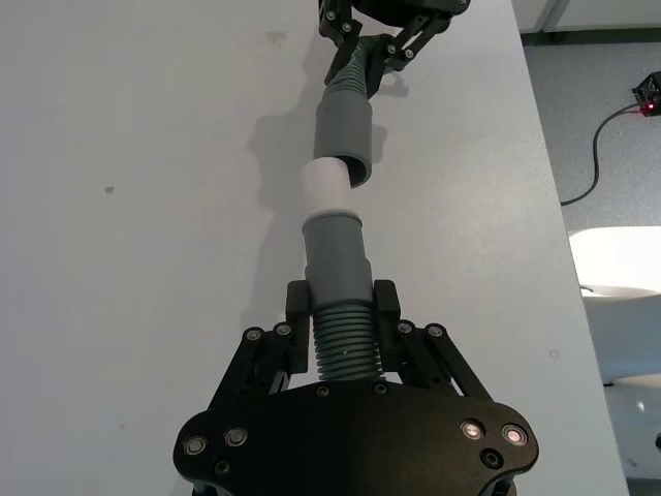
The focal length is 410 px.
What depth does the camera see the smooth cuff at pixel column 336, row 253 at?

Its depth is about 17.0 centimeters.

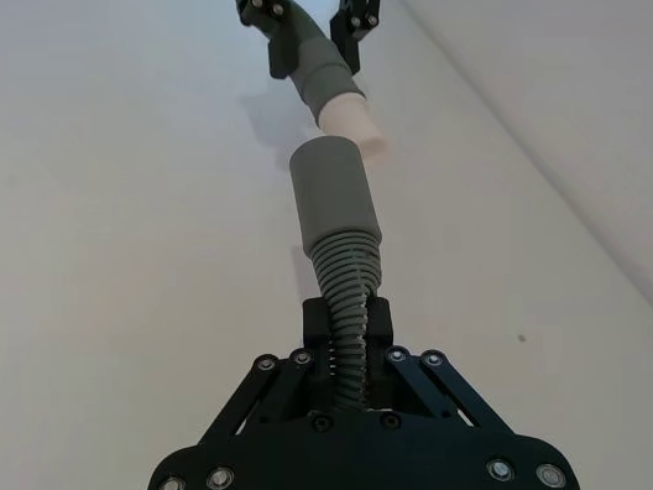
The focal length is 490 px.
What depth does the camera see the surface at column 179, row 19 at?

Its depth is about 45.2 centimeters.

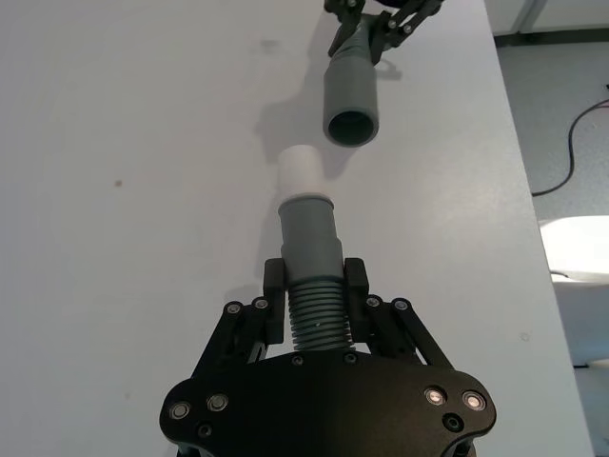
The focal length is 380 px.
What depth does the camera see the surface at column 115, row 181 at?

Its depth is about 28.9 centimeters.

